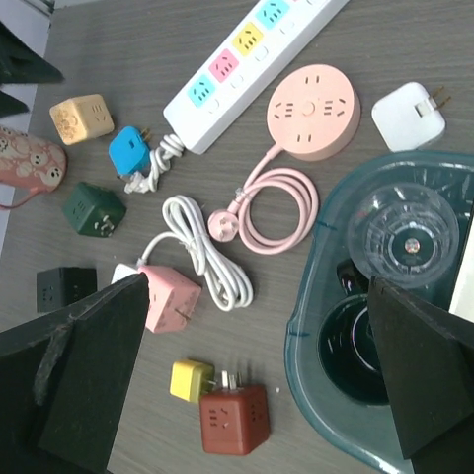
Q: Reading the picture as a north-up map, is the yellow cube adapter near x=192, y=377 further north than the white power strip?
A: No.
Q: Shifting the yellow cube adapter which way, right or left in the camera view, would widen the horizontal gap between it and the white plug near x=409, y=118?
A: Left.
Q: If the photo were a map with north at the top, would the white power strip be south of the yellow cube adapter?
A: No.
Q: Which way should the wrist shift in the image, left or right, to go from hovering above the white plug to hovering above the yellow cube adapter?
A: Left.
